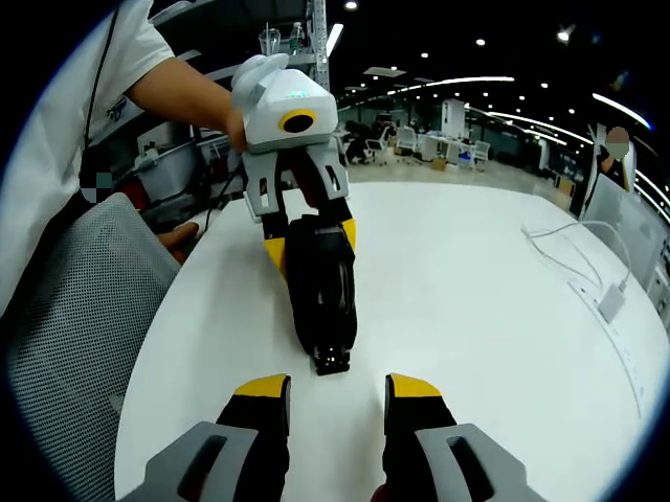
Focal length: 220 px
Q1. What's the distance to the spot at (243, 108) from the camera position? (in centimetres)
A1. Estimated at 13cm.

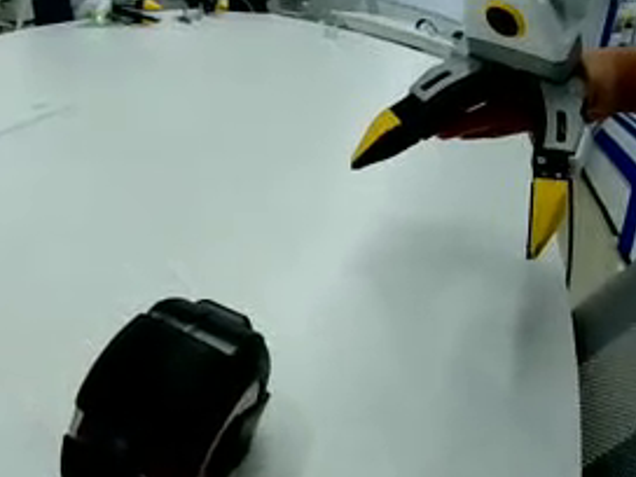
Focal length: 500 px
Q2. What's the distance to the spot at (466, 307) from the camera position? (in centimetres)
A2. Estimated at 35cm.

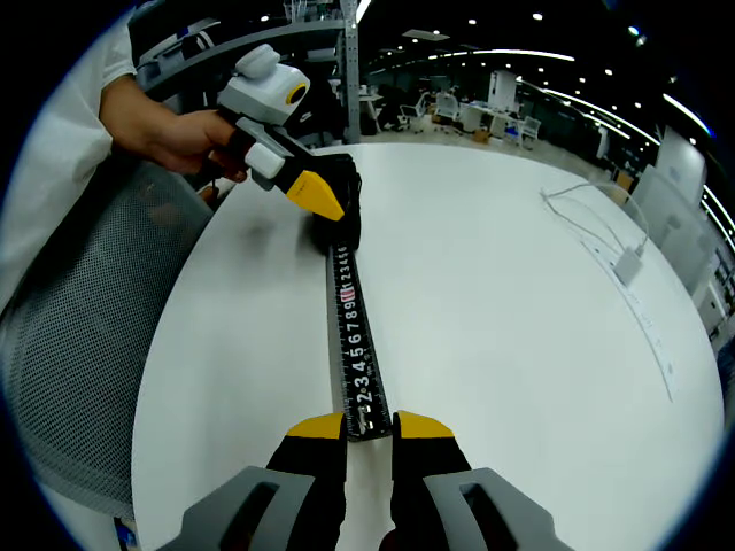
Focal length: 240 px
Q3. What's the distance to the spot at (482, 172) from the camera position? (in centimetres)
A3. Estimated at 41cm.

